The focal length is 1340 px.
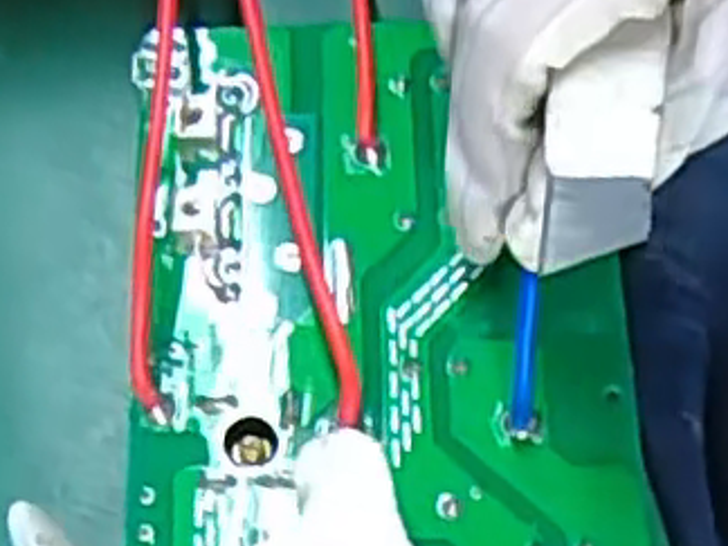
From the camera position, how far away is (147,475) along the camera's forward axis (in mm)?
286

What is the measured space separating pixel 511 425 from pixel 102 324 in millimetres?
126

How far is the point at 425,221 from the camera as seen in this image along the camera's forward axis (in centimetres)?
30.8

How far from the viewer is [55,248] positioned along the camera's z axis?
367 mm

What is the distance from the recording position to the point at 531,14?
0.795 feet

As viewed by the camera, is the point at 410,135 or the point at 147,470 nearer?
the point at 147,470

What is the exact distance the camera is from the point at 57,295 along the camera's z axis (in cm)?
36.3

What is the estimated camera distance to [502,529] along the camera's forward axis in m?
0.28

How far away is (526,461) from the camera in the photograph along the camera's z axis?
0.940 ft

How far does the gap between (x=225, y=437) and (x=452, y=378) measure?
51mm

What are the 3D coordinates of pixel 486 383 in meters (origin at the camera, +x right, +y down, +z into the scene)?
(0.027, 0.024, 0.294)

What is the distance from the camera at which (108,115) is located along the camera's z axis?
1.242 ft

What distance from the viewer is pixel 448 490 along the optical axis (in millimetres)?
285

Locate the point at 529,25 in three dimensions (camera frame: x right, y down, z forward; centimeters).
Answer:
(2.9, -4.4, 24.3)

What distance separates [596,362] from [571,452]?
0.068ft

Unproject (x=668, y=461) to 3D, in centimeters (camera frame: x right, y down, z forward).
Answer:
(10.4, 6.5, 46.2)

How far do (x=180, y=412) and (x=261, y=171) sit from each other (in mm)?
62

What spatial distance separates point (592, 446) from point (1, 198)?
0.18 m
